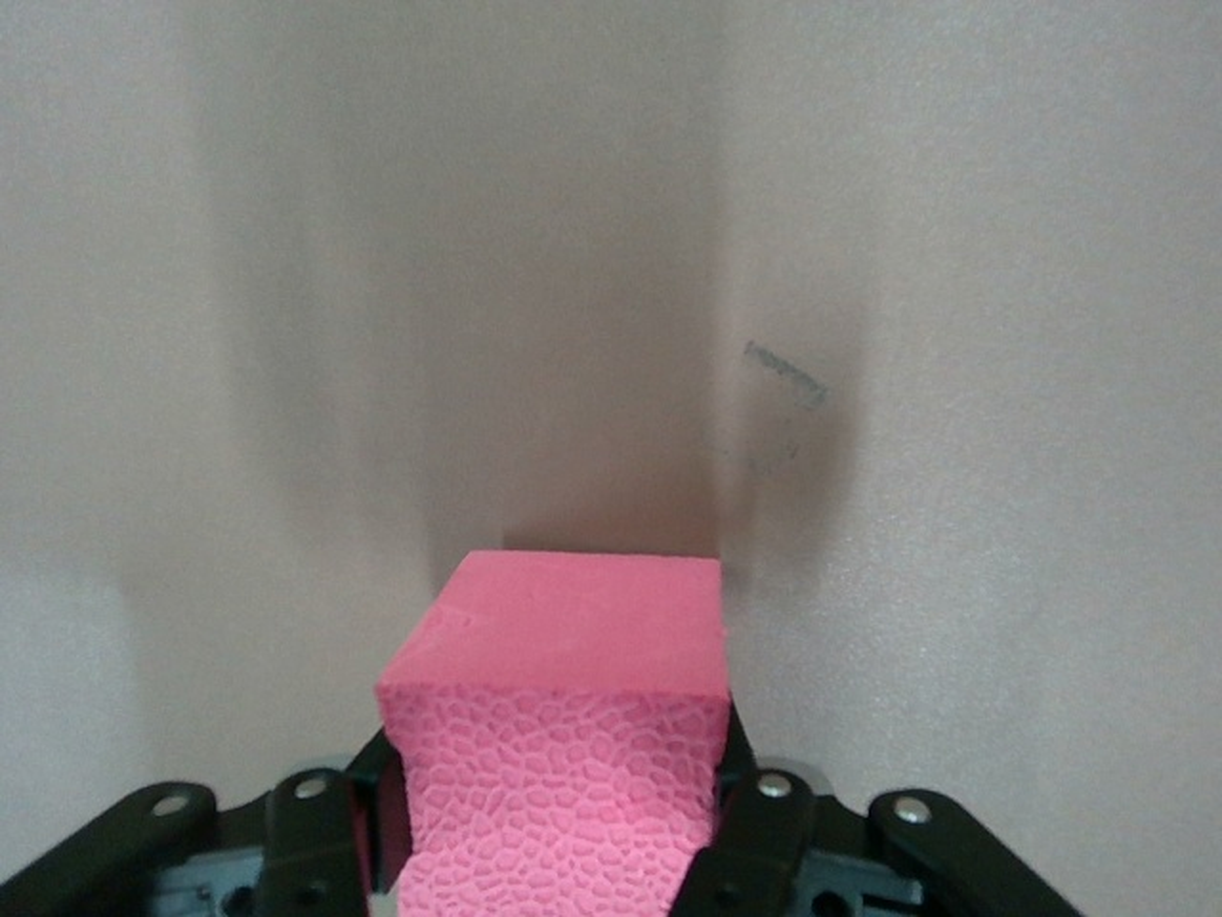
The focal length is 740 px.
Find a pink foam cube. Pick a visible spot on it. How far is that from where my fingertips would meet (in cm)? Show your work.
Where the fingertips would meet: pixel (570, 746), depth ≈ 16.4 cm
Pink foam cube: pixel (554, 702), depth ≈ 11.5 cm
Forward = object depth - fingertip depth = 11.5 - 16.4 = -4.9 cm
Right of the fingertips ≈ 0.1 cm
Down from the fingertips ≈ -2.6 cm
Distance = √(forward² + right² + down²) = √((-4.9)² + 0.1² + (-2.6)²) = 5.5 cm
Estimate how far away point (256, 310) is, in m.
0.176
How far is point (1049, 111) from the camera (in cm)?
13.7
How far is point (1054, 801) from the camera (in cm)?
17.1
